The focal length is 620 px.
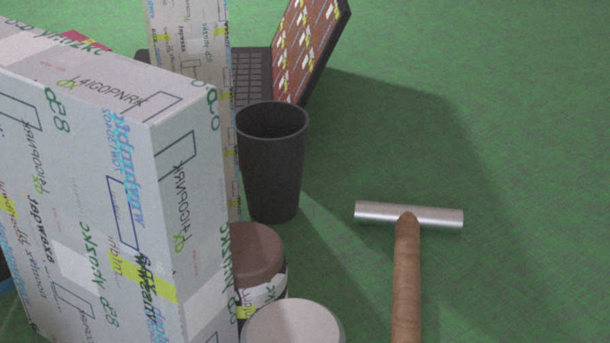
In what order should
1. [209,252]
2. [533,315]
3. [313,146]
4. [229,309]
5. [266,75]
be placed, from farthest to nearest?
1. [266,75]
2. [313,146]
3. [533,315]
4. [229,309]
5. [209,252]

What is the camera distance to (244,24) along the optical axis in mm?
1111

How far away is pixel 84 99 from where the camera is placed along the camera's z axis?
0.325 m

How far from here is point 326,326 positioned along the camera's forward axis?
39.1 cm

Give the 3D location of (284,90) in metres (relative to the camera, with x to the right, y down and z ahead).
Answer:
(-0.027, -0.103, 0.797)

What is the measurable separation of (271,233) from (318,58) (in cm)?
27.8

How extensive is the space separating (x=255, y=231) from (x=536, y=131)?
1.627ft

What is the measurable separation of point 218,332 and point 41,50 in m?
0.217

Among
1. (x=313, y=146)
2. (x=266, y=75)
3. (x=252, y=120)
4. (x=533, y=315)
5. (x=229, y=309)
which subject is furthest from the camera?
(x=266, y=75)

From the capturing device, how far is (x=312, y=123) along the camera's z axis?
0.832 metres

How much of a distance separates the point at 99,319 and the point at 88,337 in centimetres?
3.8

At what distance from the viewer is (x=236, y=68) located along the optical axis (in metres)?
0.940

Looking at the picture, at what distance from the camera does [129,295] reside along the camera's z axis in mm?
406

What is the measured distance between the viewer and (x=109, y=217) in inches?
14.53

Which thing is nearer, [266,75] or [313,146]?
[313,146]

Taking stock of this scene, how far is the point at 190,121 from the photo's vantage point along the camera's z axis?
0.329 m

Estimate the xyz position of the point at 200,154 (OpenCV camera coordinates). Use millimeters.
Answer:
(-58, -9, 347)

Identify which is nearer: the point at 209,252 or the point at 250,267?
the point at 209,252

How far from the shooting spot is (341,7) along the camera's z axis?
2.179ft

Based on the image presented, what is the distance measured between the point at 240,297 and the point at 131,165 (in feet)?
0.503

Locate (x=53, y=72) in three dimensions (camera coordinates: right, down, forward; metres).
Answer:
(-0.142, -0.056, 0.351)

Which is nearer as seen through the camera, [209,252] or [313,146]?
[209,252]

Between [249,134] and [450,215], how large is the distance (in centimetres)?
22.4
